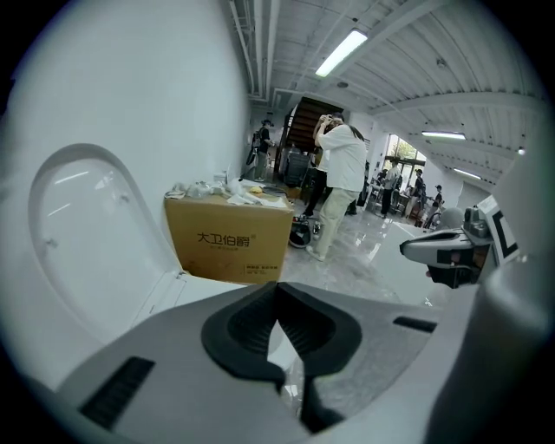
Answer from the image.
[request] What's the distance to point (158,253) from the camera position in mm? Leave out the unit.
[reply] 390
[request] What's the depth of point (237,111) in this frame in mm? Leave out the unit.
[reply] 1955
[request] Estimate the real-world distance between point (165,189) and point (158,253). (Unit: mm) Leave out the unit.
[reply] 482
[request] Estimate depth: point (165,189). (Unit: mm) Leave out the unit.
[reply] 660
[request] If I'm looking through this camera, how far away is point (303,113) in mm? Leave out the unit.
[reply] 3158
